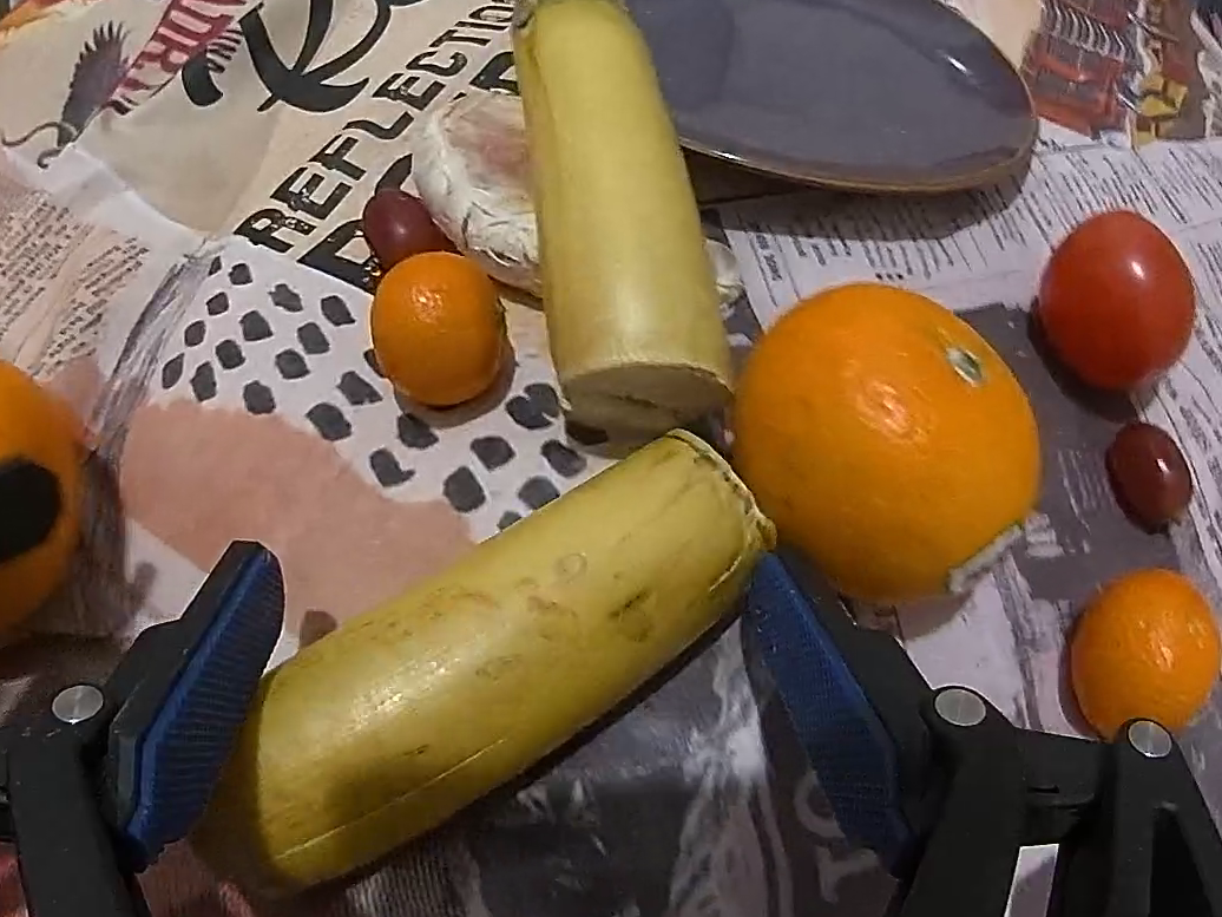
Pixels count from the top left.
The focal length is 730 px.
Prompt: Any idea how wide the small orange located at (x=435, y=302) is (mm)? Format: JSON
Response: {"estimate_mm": 29}

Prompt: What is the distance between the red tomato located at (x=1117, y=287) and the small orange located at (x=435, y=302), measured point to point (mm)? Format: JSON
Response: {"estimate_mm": 167}

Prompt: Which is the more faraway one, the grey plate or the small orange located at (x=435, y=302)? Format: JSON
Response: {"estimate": "grey plate"}

